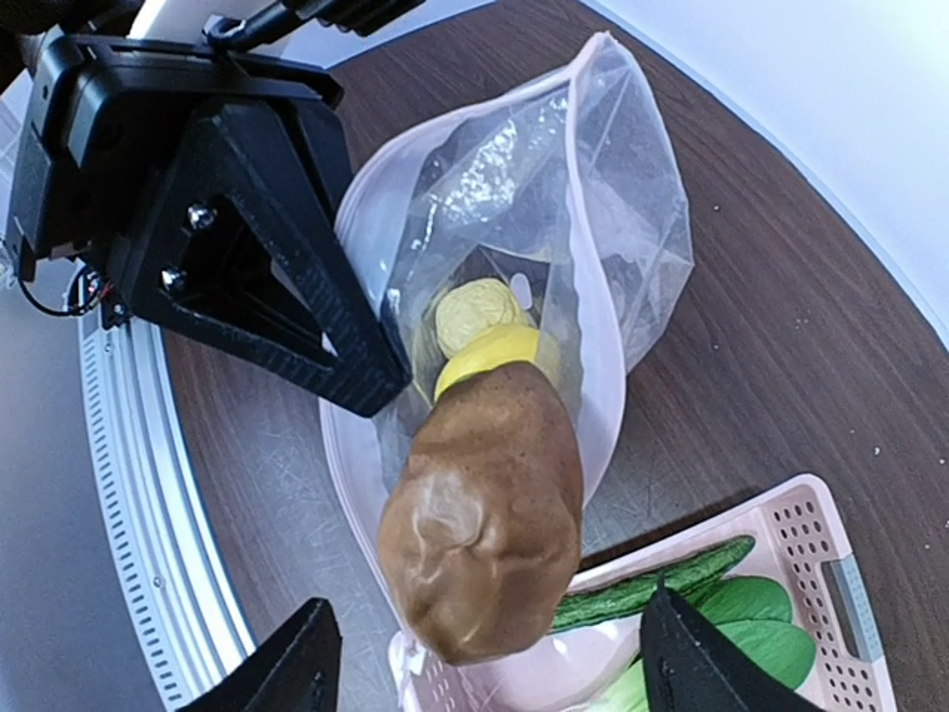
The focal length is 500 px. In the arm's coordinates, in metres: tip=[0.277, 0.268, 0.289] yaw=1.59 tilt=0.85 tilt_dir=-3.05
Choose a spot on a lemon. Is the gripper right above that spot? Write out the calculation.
Lemon: at (501, 344)
Where the gripper would land: (490, 622)
Offset right in the picture ≈ 0.004 m
Offset up in the picture ≈ 0.063 m
Picture right, in the arm's axes = (cos(yaw), sin(yaw)) = (cos(1.59), sin(1.59)) = (-0.019, 1.000)
Picture up, in the arm's axes = (-sin(yaw), cos(yaw)) = (-1.000, -0.019)
Move = offset right × picture right + offset up × picture up = 0.004 × (-0.019, 1.000) + 0.063 × (-1.000, -0.019) = (-0.063, 0.003) m
Goal = tip + move = (0.277, 0.268) + (-0.063, 0.003) = (0.214, 0.271) m
Length of the move = √((-0.063)² + 0.003²) = 0.063 m
Lined up (within 0.02 m)? 0.063 ≥ 0.02, so no
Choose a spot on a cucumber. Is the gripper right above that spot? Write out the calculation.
Cucumber: at (625, 600)
Where the gripper would land: (490, 622)
Offset right in the picture ≈ 0.069 m
Offset up in the picture ≈ -0.013 m, after correcting for the viewing angle (in raw pixels, the point is above the landing spot)
Picture right, in the arm's axes = (cos(yaw), sin(yaw)) = (cos(1.59), sin(1.59)) = (-0.019, 1.000)
Picture up, in the arm's axes = (-sin(yaw), cos(yaw)) = (-1.000, -0.019)
Move = offset right × picture right + offset up × picture up = 0.069 × (-0.019, 1.000) + (-0.013) × (-1.000, -0.019) = (0.012, 0.069) m
Goal = tip + move = (0.277, 0.268) + (0.012, 0.069) = (0.289, 0.337) m
Length of the move = √(0.012² + 0.069²) = 0.070 m
Lined up (within 0.02 m)? 0.070 ≥ 0.02, so no
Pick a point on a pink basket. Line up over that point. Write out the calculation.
Pink basket: at (802, 549)
Where the gripper would land: (490, 622)
Offset right in the picture ≈ 0.202 m
Offset up in the picture ≈ 0.003 m
Picture right, in the arm's axes = (cos(yaw), sin(yaw)) = (cos(1.59), sin(1.59)) = (-0.019, 1.000)
Picture up, in the arm's axes = (-sin(yaw), cos(yaw)) = (-1.000, -0.019)
Move = offset right × picture right + offset up × picture up = 0.202 × (-0.019, 1.000) + 0.003 × (-1.000, -0.019) = (-0.007, 0.202) m
Goal = tip + move = (0.277, 0.268) + (-0.007, 0.202) = (0.270, 0.470) m
Length of the move = √((-0.007)² + 0.202²) = 0.202 m
Lined up to begin with (within 0.02 m)? 0.202 ≥ 0.02, so no
